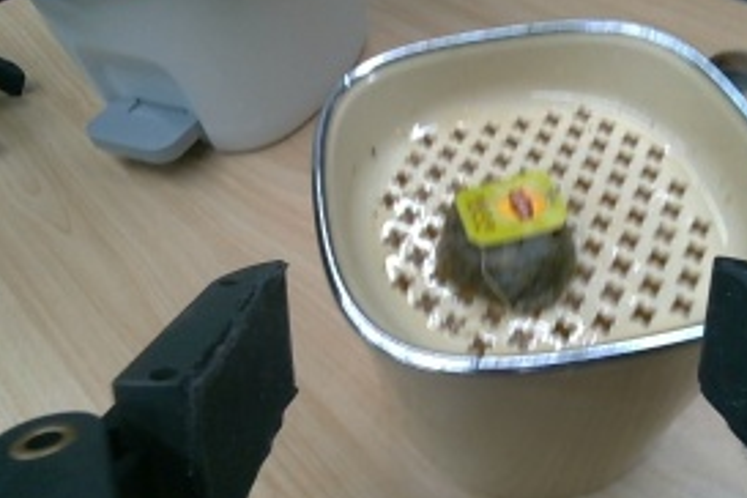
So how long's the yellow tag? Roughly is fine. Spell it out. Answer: Thirty-one millimetres
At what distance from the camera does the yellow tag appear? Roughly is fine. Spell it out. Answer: One hundred eighty-seven millimetres
